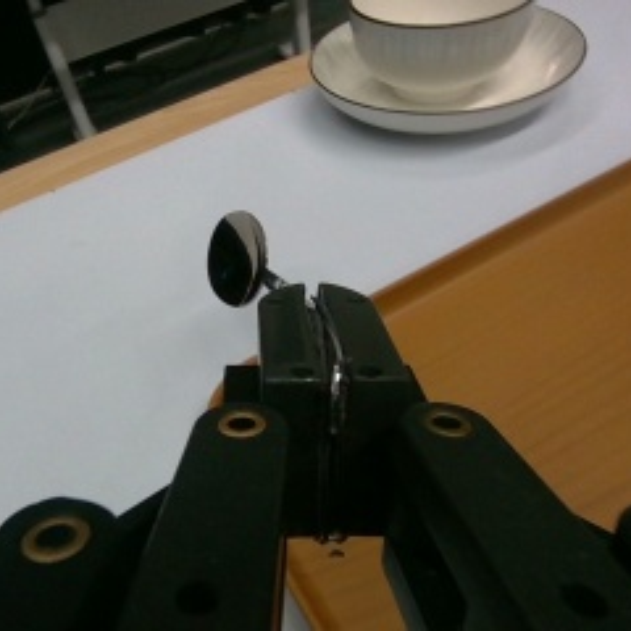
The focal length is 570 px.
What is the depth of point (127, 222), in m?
0.37
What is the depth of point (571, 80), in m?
0.40
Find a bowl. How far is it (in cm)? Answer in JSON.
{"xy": [432, 46], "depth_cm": 33.2}
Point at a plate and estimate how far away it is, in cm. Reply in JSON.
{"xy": [529, 77], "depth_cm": 38.2}
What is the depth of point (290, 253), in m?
0.32
